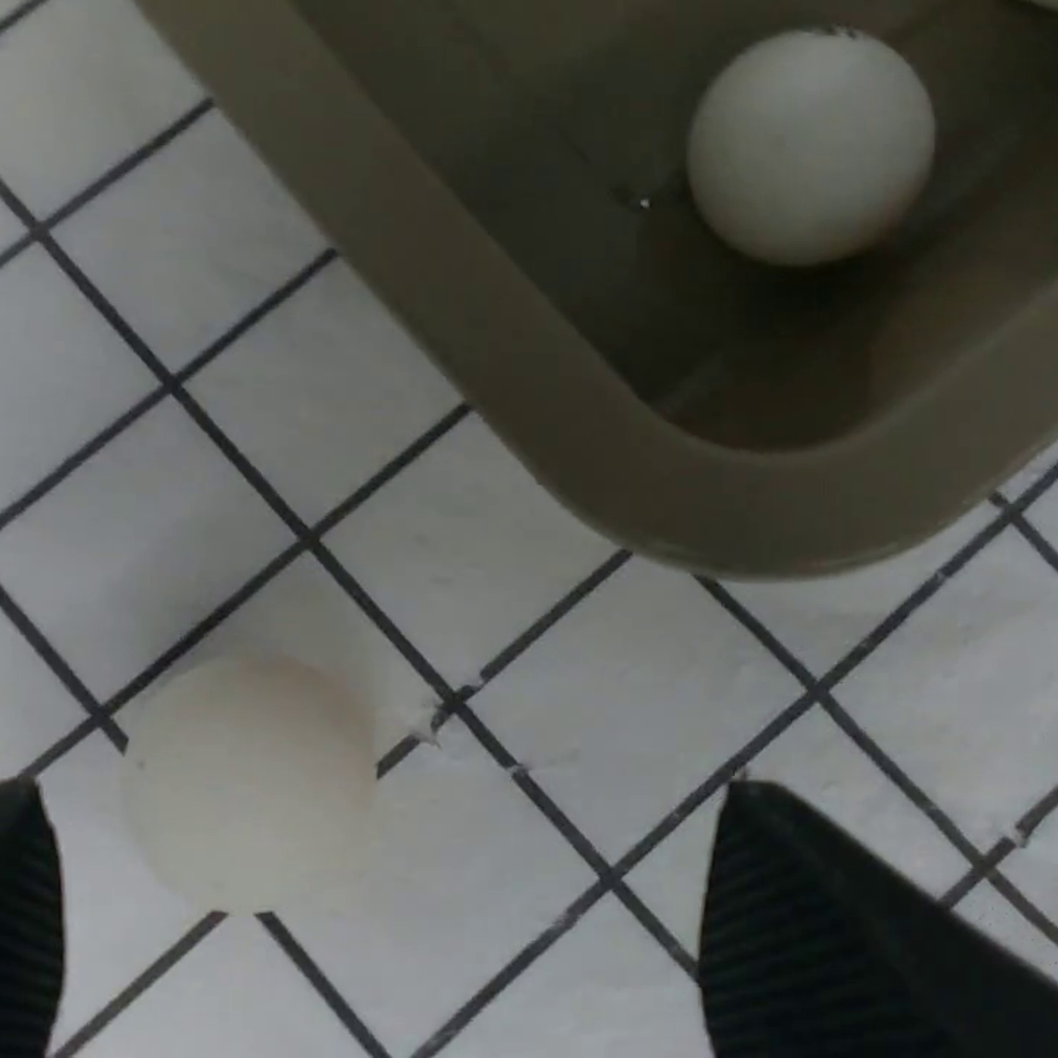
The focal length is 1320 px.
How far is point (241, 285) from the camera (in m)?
0.251
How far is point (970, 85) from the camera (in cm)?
25.2
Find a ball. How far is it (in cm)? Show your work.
Pixel: (252, 736)
Endpoints: (249, 660), (249, 913)
Size in the image = 913 - 660 = 253 px
True size ≈ 4.0 cm
Distance = focal length * true size / size in the image = 1320 * 4.0 / 253 = 20.9 cm
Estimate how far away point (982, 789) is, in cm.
22.8
